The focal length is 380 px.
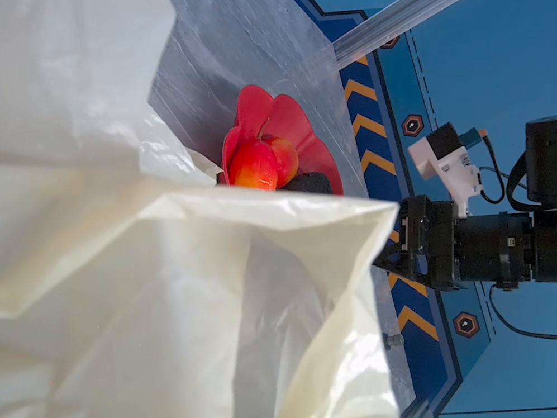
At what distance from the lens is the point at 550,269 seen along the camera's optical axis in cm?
29.7

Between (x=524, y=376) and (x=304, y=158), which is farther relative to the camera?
(x=524, y=376)

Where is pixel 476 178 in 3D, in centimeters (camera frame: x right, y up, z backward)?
(19.0, 2.5, -36.3)

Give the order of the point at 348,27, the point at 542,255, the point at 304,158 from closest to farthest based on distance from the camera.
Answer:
the point at 542,255 → the point at 304,158 → the point at 348,27

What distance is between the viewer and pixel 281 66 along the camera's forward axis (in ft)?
1.962

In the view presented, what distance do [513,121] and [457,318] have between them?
1.178 feet

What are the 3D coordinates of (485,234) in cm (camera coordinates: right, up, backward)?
(17.9, -2.2, -32.2)

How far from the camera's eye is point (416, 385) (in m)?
0.733

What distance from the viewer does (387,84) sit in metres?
0.859

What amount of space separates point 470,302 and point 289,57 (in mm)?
531

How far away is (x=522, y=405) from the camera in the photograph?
635 millimetres

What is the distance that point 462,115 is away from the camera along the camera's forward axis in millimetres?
764

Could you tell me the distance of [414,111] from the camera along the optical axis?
0.817 metres

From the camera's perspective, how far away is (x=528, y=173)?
308 mm

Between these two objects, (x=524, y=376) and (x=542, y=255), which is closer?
(x=542, y=255)

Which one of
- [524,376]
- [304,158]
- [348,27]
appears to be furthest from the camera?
[348,27]

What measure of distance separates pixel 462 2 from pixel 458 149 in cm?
57.7

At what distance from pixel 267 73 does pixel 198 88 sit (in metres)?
0.173

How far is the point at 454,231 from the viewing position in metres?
0.323

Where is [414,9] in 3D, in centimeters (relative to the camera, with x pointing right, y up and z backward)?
(28.0, 37.8, -81.7)

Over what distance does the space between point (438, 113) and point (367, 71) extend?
194 mm

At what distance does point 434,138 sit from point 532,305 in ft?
1.513
